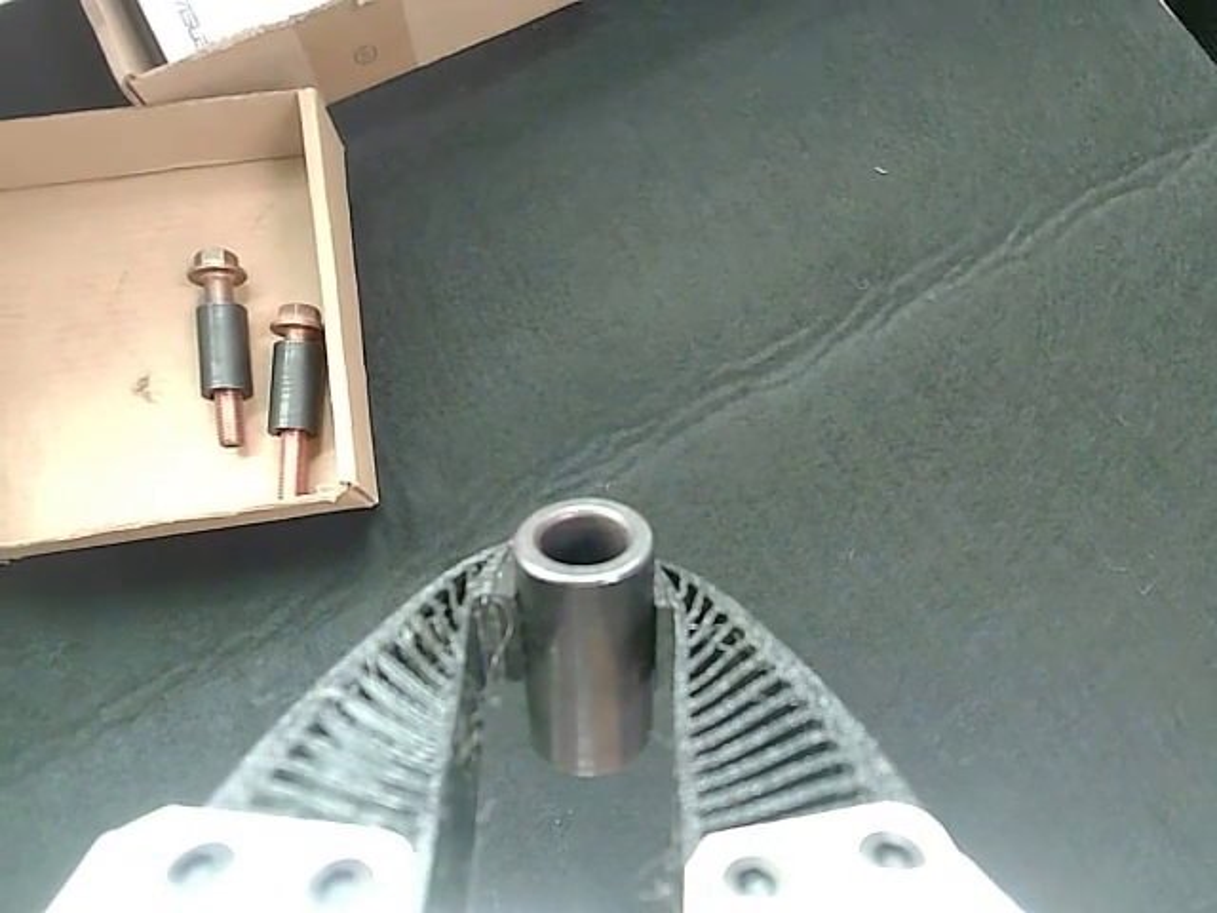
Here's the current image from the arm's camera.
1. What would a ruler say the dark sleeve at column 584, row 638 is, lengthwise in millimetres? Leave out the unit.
41
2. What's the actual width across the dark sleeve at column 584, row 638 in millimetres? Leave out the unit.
19
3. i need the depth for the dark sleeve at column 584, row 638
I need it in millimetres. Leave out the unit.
116
